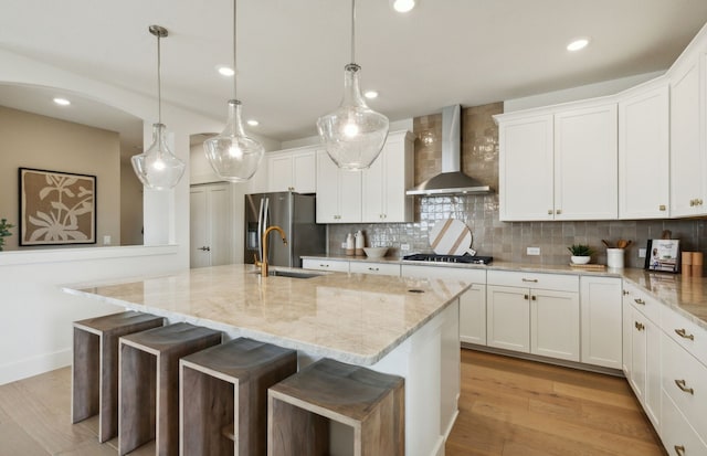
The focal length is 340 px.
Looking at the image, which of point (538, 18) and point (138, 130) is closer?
point (538, 18)

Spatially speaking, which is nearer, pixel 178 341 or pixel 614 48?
pixel 178 341

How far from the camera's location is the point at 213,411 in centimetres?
161

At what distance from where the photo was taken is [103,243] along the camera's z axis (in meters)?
4.78

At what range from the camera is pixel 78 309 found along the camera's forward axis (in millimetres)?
3146

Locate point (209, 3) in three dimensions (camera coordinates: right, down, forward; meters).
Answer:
(-0.89, -1.38, 2.09)

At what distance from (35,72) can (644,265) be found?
541cm

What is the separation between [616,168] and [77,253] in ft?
15.7

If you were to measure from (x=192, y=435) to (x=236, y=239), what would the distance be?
3.57 meters

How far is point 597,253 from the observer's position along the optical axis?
323 cm

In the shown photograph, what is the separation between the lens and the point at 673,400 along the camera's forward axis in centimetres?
165

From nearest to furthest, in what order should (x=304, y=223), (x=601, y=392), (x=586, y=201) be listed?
(x=601, y=392)
(x=586, y=201)
(x=304, y=223)

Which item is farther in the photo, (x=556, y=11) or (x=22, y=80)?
(x=22, y=80)

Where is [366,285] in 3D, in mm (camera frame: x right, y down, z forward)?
(79, 359, 2113)

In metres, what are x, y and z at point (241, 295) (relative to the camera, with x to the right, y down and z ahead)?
(-0.59, 0.36, 1.79)

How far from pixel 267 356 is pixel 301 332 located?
1.64 ft

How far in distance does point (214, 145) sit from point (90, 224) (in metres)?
3.58

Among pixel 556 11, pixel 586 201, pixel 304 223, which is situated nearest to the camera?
pixel 556 11

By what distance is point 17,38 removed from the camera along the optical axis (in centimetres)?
245

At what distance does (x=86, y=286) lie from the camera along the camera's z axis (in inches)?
79.2

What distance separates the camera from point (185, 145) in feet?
12.7

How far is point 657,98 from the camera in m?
2.55

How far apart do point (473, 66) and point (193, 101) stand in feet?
9.44
